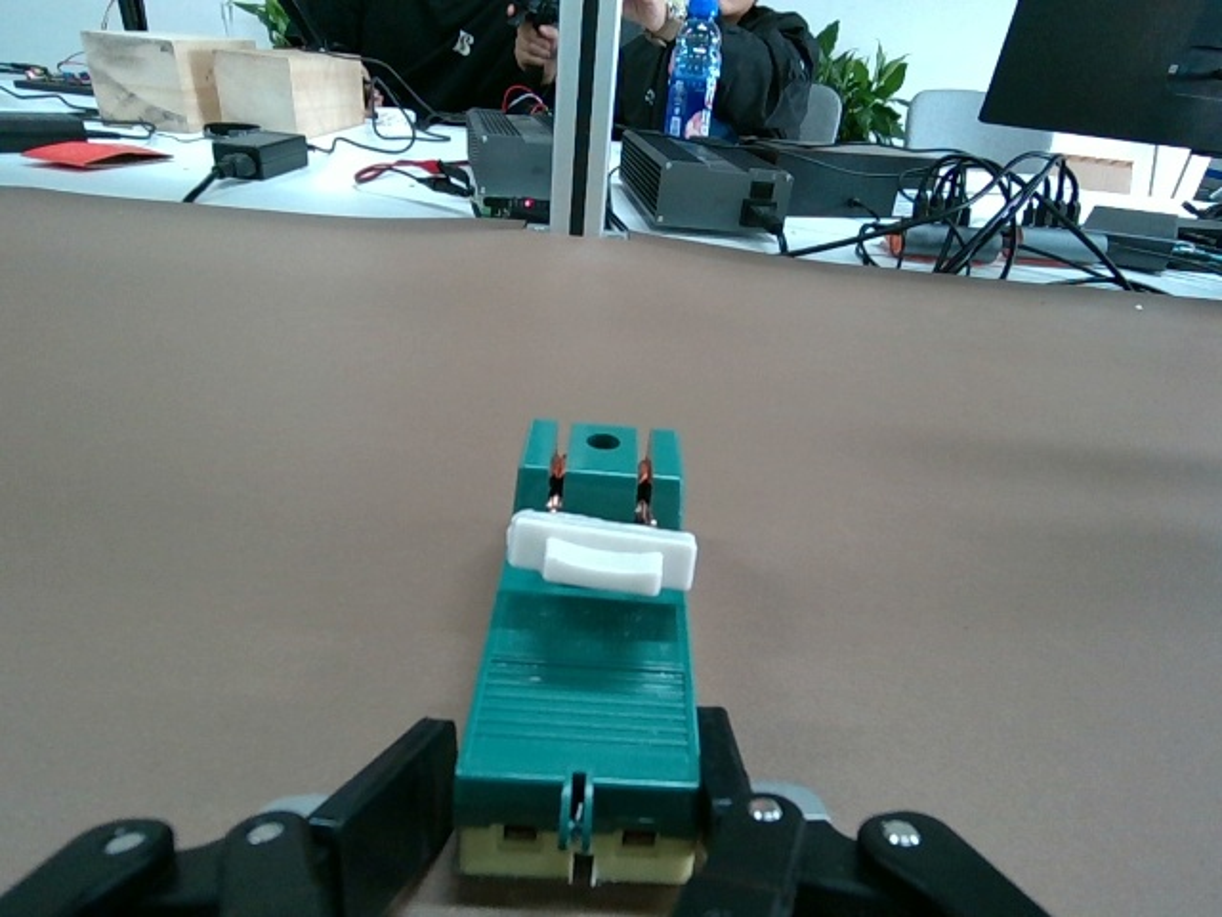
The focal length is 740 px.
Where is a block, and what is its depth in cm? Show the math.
Pixel: (287, 90)
Opposite edges: (218, 93), (361, 93)
Size in pixels = 361 − 218 = 143 px
True size ≈ 17.4 cm
Distance = focal length × true size / size in pixels = 740 × 17.4 / 143 = 90.0 cm
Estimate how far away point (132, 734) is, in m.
0.15
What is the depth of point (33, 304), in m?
0.36
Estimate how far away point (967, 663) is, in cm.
19.7
